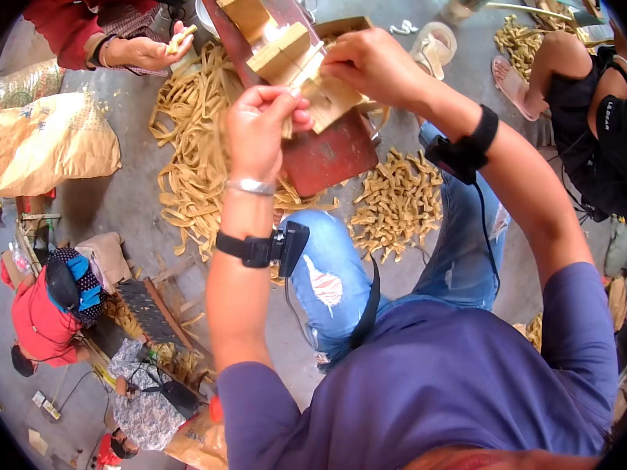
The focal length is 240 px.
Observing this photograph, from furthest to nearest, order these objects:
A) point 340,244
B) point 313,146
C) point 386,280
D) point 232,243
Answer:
point 386,280 > point 340,244 > point 313,146 > point 232,243

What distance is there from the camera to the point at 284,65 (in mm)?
235

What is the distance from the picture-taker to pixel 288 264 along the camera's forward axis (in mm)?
301

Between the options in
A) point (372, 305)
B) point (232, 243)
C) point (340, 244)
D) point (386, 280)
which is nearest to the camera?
point (232, 243)

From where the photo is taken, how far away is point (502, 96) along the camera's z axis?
1.775 feet

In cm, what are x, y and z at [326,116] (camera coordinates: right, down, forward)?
(1.5, -14.5, 27.0)

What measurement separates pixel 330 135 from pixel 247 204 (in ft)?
0.46

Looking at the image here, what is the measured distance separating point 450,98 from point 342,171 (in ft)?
0.55

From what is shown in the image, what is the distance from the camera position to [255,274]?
267 millimetres

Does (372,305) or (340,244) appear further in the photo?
(372,305)

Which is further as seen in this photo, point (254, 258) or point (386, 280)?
point (386, 280)

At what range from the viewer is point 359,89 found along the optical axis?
200 mm

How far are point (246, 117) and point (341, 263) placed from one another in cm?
23.6

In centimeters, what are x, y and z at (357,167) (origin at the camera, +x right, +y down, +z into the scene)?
(5.8, -8.7, 30.1)

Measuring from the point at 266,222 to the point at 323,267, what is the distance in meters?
0.11

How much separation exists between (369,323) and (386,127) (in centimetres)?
55.7

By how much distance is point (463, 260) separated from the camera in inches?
13.90

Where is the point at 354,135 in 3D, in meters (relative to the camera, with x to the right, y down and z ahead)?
(0.052, -0.127, 0.286)

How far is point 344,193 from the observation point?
75.4 cm

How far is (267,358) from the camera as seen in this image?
28.1 cm

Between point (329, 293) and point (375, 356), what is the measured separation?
0.13 metres

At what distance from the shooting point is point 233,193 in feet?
0.79
